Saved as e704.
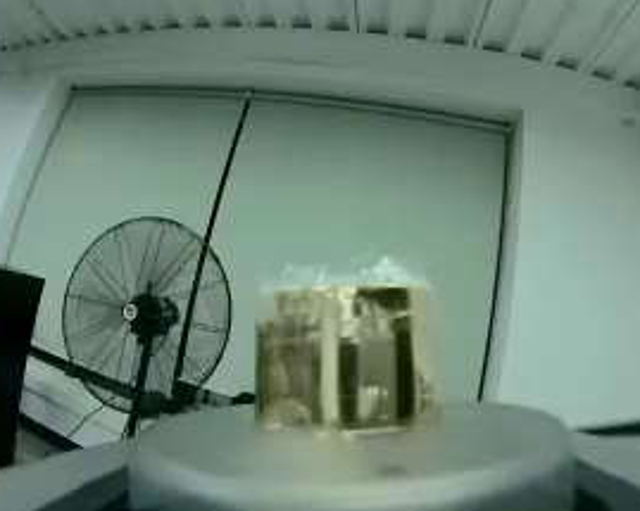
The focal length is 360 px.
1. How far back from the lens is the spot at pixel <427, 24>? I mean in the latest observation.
6.0 ft
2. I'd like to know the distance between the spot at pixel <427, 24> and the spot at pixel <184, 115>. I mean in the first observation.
5.8 ft
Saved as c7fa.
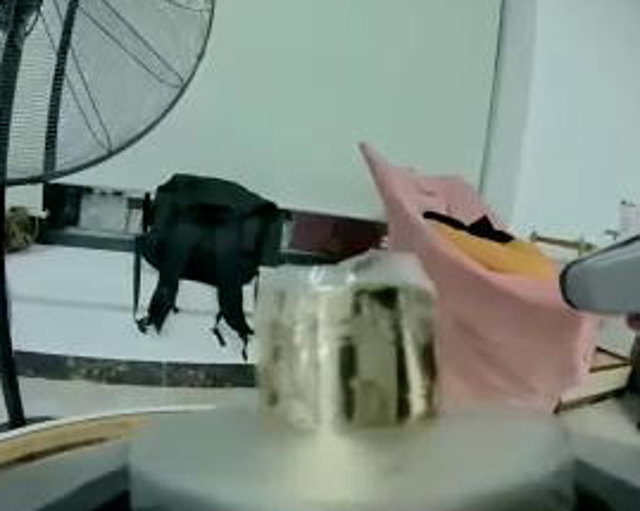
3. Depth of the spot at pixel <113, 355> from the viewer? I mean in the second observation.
3.6 ft
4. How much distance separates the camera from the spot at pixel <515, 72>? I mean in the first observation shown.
6.1 ft
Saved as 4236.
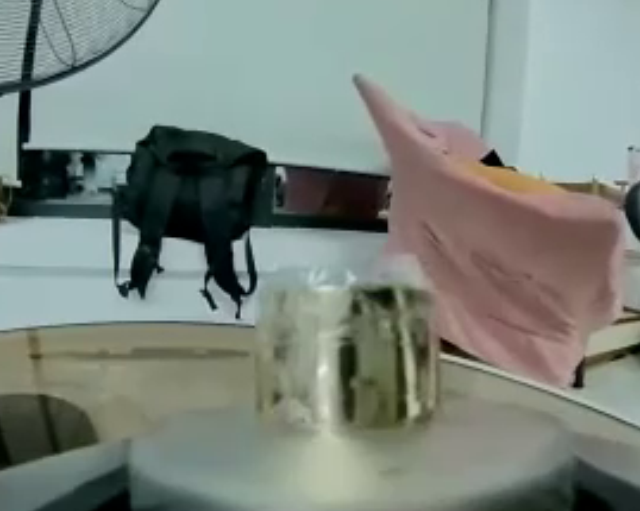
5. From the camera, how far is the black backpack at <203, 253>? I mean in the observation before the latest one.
3.5 ft
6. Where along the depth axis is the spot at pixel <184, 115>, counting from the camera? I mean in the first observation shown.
8.1 ft
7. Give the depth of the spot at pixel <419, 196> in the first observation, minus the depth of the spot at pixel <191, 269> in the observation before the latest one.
3.3 ft
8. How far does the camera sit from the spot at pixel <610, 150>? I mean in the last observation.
4.6 ft
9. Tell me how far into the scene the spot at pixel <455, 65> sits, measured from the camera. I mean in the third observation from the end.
6.3 ft
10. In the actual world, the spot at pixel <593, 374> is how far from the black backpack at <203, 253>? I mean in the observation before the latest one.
5.3 ft
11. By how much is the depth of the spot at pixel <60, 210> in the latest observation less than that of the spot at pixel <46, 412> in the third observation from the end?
2.6 ft
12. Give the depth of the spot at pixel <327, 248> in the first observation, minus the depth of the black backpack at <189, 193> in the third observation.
3.8 ft
